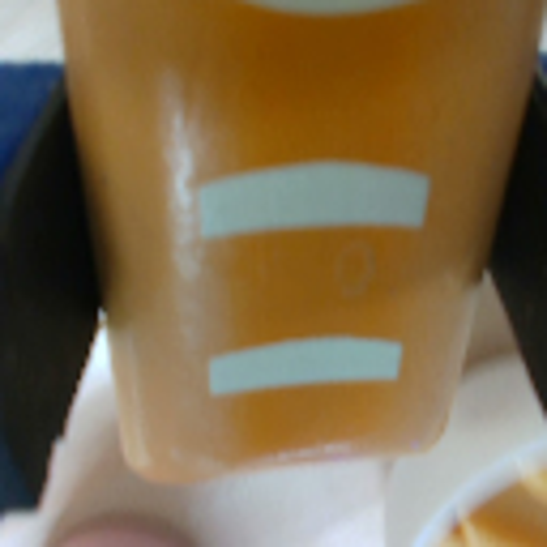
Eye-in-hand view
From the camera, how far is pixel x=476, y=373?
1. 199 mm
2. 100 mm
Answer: 1.
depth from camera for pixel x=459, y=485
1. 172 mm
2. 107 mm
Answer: 1.
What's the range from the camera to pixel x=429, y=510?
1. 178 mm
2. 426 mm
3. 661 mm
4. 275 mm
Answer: 1.
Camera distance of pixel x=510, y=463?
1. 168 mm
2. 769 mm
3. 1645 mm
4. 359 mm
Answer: 1.
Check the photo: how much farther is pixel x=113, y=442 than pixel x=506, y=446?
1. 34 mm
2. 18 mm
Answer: 1.
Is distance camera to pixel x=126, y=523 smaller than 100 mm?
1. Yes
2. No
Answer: 2.
